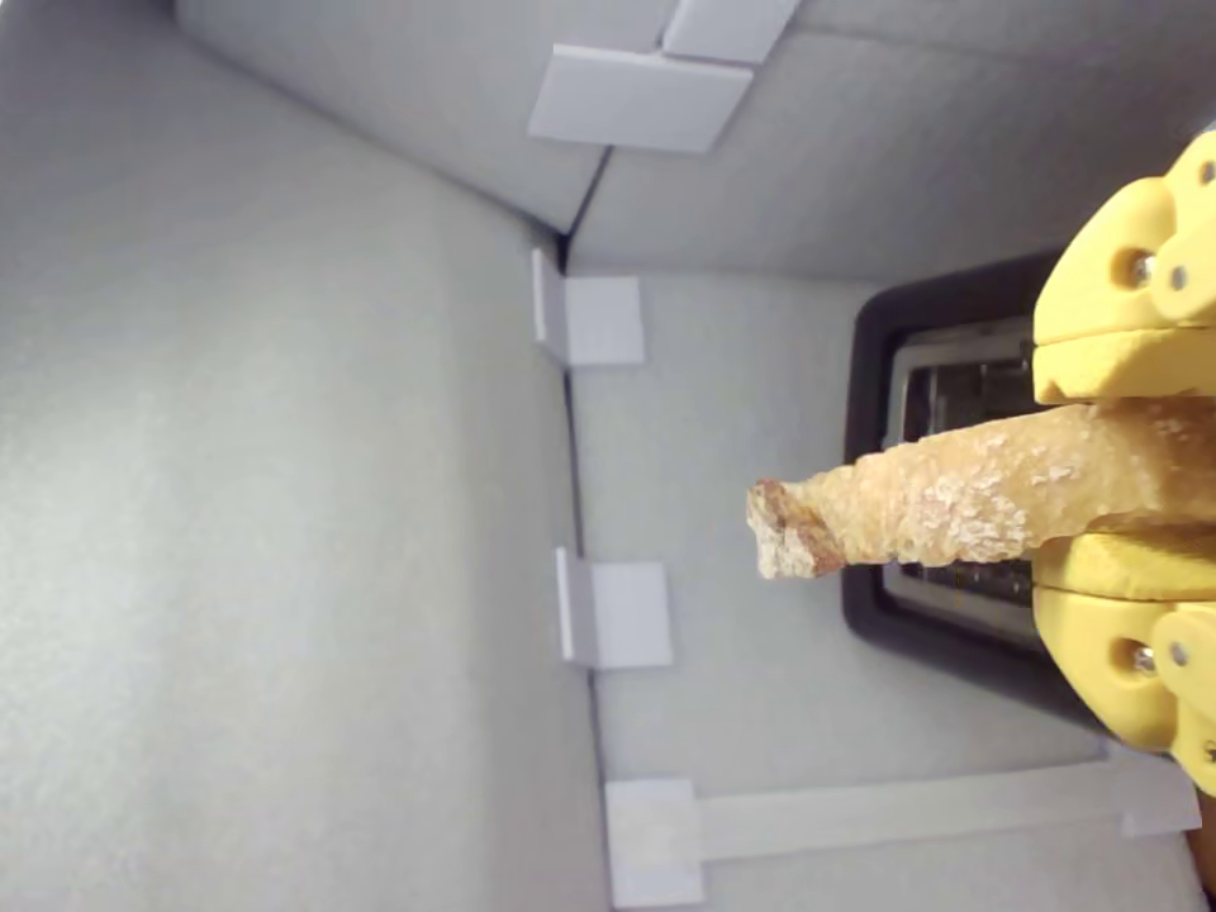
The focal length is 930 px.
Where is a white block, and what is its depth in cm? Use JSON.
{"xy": [618, 99], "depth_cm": 60.5}
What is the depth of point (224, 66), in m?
0.564
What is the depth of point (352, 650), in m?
0.494
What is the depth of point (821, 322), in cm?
82.1
